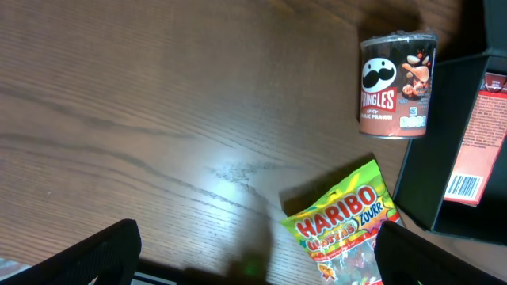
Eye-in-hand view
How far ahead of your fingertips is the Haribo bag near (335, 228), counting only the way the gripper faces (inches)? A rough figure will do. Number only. 7
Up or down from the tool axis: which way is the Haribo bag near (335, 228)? down
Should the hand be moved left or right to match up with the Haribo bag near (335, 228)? right
